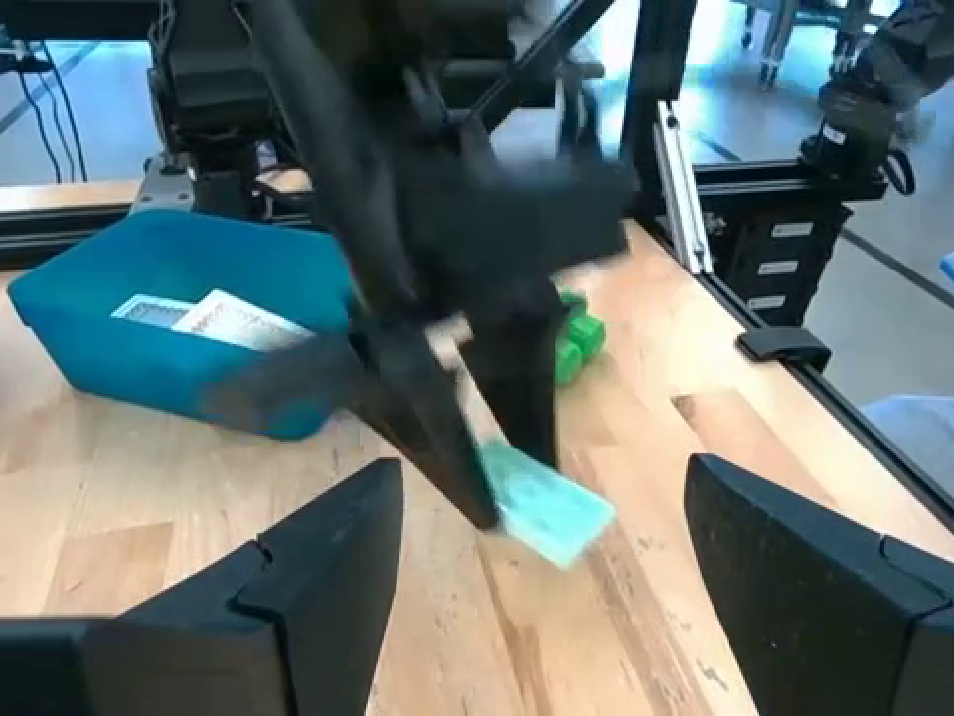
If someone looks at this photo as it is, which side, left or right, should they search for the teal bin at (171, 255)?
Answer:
left
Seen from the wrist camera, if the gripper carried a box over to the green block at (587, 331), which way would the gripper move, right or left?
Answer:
right
